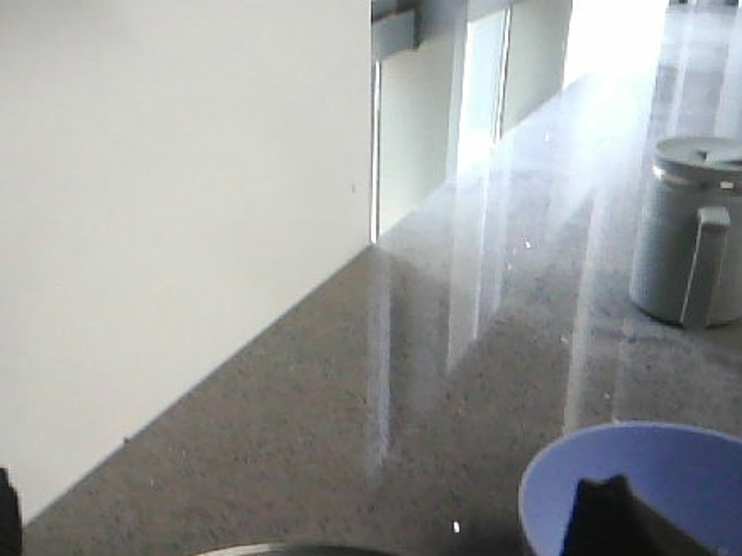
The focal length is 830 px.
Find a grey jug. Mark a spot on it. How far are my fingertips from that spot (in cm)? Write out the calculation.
Where the fingertips would meet: at (296, 532), depth ≈ 11.6 cm
Grey jug: at (710, 192), depth ≈ 60.3 cm
Ahead = object depth - fingertip depth = 60.3 - 11.6 = 48.7 cm
Right of the fingertips ≈ 29.5 cm
Down from the fingertips ≈ -10.6 cm
Distance = √(ahead² + right² + down²) = √(48.7² + 29.5² + (-10.6)²) = 57.9 cm
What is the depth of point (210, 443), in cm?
52.0
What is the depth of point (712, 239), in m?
0.60
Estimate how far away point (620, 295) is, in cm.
70.0
